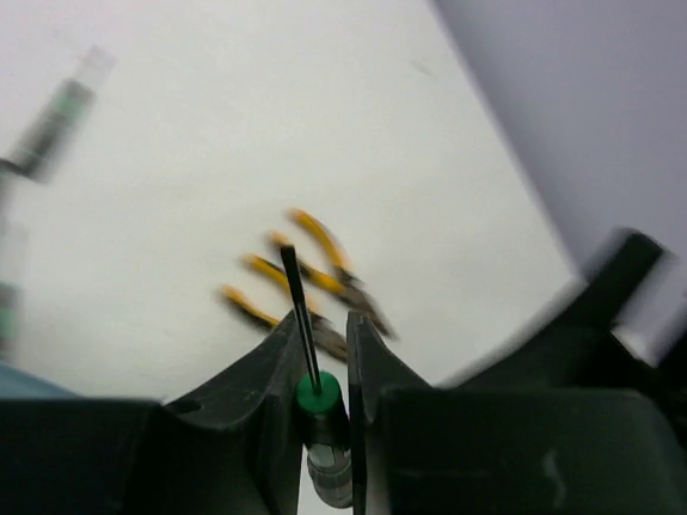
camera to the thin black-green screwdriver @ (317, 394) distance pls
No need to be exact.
4 inches
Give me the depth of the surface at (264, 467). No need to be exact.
3 inches
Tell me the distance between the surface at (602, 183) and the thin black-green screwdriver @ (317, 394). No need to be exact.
27 inches
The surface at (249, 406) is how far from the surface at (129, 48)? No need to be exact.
19 inches
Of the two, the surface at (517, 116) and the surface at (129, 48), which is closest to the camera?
the surface at (129, 48)
